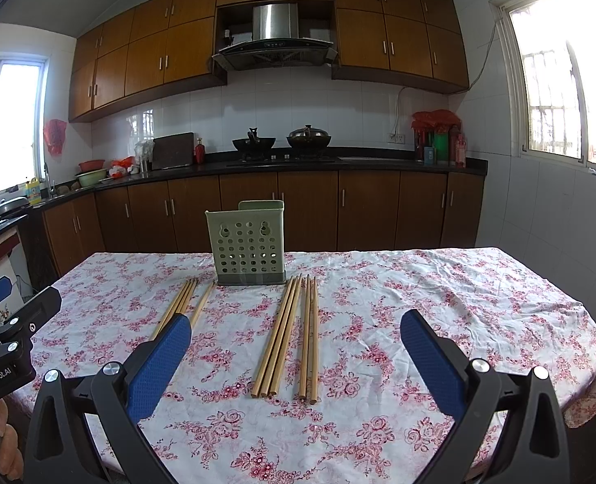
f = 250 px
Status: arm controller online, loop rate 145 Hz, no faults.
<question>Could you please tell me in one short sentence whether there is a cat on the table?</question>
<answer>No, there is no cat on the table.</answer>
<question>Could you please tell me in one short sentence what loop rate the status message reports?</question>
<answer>The reported loop rate is 145 Hz.</answer>
<question>So how far is the surface at (342,404) from the surface at (146,426)?</question>
<answer>roughly 7.9 inches</answer>
<question>The table near (480,302) — depth?</question>
<answer>Its depth is about 13.5 inches.</answer>
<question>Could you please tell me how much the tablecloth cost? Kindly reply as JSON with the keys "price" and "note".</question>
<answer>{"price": null, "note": "The price can't be determined from the photo."}</answer>
<question>Determine the distance from the surface at (249,53) to the table near (480,302).</question>
<answer>approx 70.5 inches</answer>
<question>Guess how far the surface at (342,404) is from the lens.</question>
<answer>The camera is 8.3 inches from the surface at (342,404).</answer>
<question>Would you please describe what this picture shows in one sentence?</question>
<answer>A kitchen with brown cabinets and a dark countertop is seen behind a table with a floral cloth, on which wooden sticks and a green perforated holder rest, with gripper jaws in the foreground.</answer>
